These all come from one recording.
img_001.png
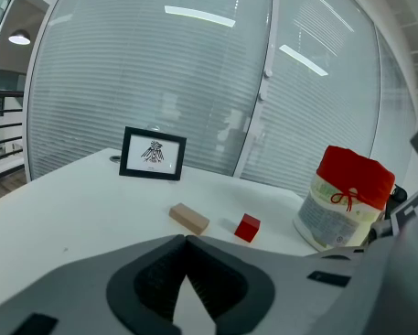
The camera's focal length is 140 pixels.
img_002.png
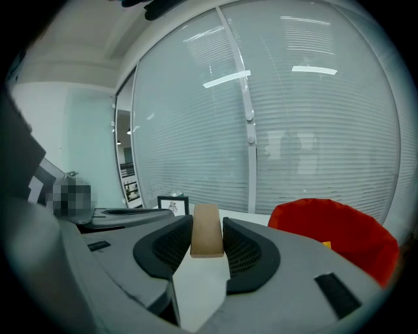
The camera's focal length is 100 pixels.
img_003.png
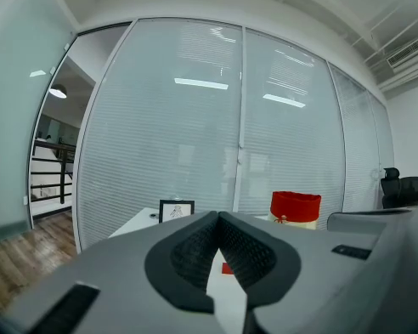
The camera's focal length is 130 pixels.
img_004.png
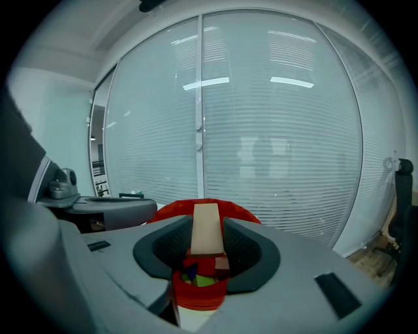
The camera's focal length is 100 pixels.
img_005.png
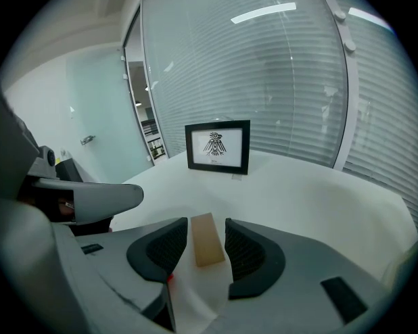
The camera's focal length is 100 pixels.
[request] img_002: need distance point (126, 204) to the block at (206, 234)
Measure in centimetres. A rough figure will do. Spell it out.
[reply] Two hundred five centimetres
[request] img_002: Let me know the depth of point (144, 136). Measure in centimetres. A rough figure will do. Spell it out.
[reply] Seventy-three centimetres
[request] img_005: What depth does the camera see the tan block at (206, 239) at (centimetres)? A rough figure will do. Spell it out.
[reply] Ten centimetres
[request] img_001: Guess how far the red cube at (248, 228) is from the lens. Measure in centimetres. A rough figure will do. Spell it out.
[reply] Twenty-one centimetres
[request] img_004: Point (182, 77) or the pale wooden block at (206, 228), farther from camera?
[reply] Point (182, 77)
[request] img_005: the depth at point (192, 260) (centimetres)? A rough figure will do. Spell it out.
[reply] Nine centimetres
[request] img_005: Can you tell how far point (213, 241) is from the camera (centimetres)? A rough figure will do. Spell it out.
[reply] Ten centimetres
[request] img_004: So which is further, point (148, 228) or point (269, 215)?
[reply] Point (269, 215)
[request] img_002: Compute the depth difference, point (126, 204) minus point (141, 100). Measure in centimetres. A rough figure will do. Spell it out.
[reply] Sixty-nine centimetres
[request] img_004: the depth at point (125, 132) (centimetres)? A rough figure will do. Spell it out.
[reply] Sixty centimetres
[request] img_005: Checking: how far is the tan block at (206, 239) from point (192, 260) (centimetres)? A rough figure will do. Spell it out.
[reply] Three centimetres
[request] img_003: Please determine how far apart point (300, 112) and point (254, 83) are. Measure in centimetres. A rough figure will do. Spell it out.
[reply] Forty-three centimetres
